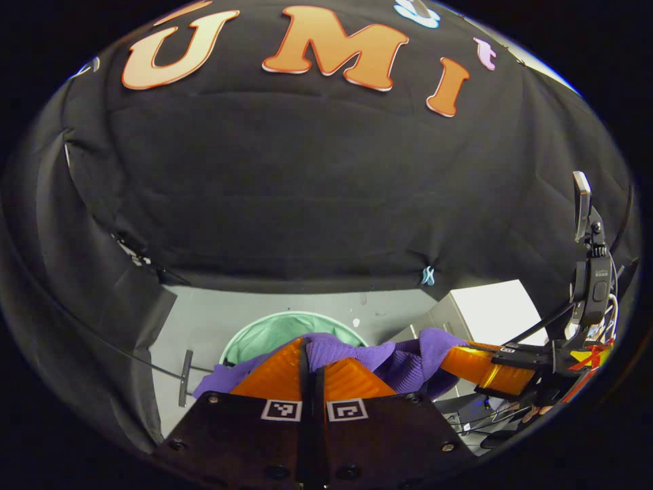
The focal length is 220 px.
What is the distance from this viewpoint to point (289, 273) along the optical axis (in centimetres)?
97.5

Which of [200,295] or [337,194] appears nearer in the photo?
[337,194]

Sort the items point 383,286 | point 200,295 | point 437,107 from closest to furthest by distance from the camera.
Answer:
point 437,107
point 200,295
point 383,286

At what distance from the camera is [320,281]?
1.063 m

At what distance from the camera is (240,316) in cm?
92.2

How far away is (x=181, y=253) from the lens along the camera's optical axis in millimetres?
754

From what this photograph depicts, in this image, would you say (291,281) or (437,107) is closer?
(437,107)

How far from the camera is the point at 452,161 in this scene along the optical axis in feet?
2.090

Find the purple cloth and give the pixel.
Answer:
(383,357)

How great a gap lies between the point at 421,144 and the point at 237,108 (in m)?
0.570

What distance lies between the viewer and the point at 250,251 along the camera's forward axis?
2.704 feet

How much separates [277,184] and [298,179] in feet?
0.219

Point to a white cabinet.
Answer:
(492, 309)

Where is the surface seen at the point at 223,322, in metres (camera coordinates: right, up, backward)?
(-0.475, -0.413, -0.872)

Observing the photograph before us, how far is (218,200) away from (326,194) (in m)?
0.360

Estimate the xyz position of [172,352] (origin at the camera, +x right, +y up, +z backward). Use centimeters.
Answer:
(-68.0, -55.0, -67.5)

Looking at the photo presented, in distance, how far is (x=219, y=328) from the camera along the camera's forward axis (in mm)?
844

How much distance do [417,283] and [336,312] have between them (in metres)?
0.545

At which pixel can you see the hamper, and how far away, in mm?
(281, 327), 543 mm

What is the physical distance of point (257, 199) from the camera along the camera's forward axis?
2.176 ft
